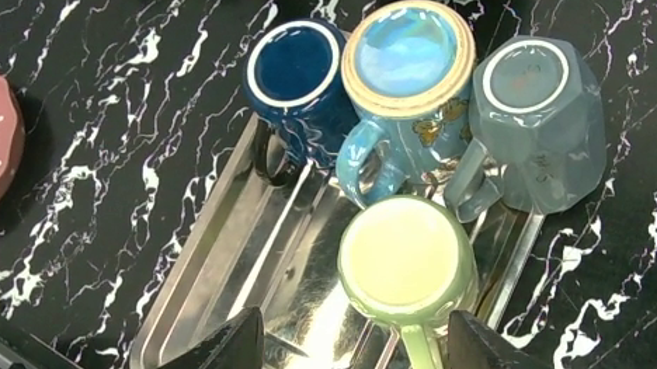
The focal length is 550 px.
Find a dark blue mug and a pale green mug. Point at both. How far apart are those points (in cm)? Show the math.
Dark blue mug: at (299, 70), depth ≈ 39.0 cm
Pale green mug: at (405, 260), depth ≈ 33.0 cm
Difference across the image ≈ 15.1 cm
Depth difference = 39.0 - 33.0 = 6.0 cm
Straight-line distance = sqrt(difference across the image^2 + depth difference^2) = sqrt(15.1^2 + 6.0^2) = 16.2 cm
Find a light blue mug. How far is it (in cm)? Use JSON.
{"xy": [405, 56], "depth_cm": 33.6}
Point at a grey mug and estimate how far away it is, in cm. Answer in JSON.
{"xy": [538, 98], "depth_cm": 30.0}
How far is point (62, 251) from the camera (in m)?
0.504
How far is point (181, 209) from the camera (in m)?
0.484
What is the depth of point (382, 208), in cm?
34.0
